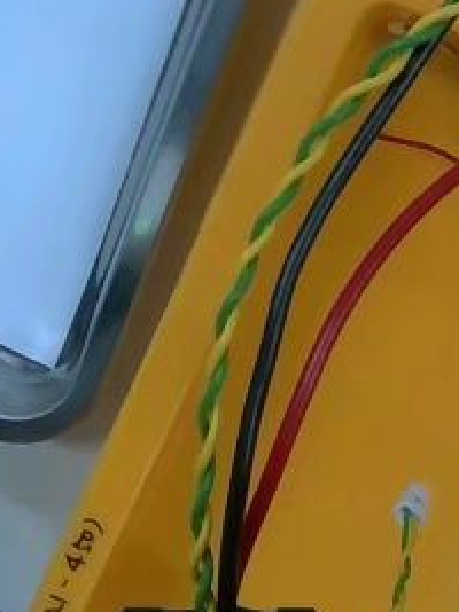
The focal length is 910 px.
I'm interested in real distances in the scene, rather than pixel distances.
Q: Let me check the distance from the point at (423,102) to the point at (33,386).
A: The straight-line distance between the point at (423,102) and the point at (33,386) is 173 millimetres.
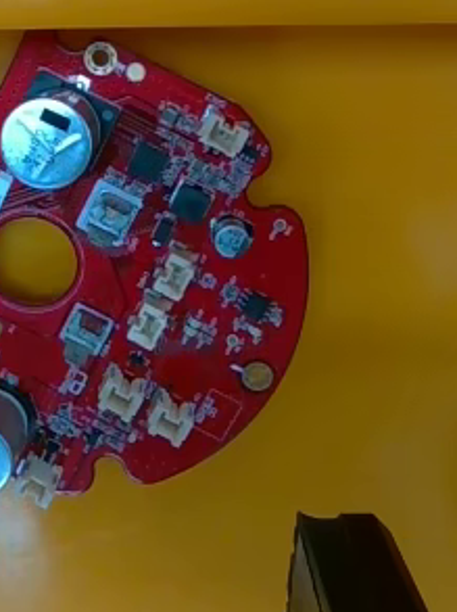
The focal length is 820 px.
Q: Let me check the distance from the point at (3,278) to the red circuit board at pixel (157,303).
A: The straight-line distance between the point at (3,278) and the red circuit board at pixel (157,303) is 32 millimetres.
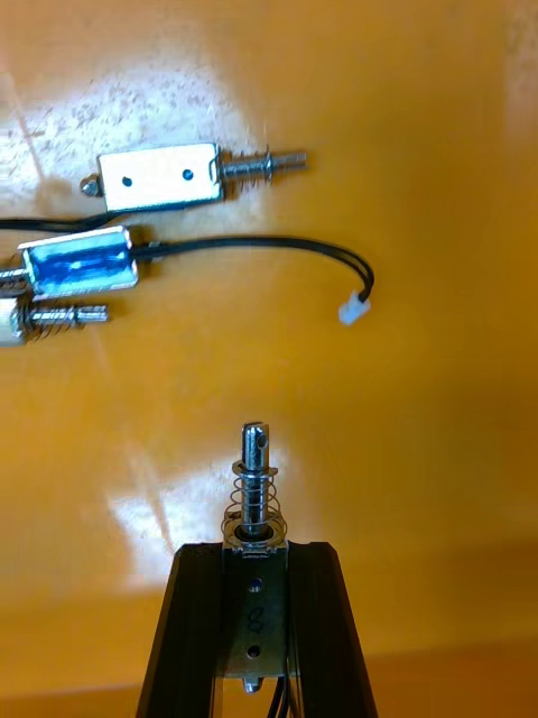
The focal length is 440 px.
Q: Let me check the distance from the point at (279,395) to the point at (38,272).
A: The straight-line distance between the point at (279,395) and the point at (38,272) is 80 millimetres.
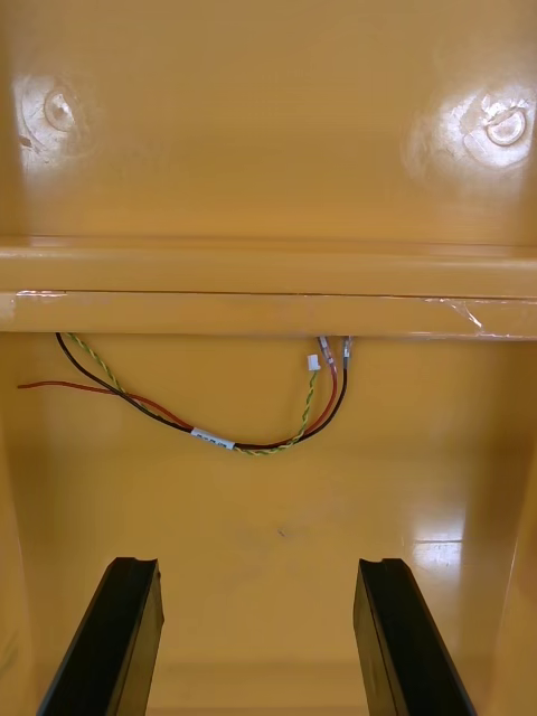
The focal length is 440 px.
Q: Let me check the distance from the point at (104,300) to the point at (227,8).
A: The straight-line distance between the point at (104,300) and the point at (227,8) is 144 millimetres.
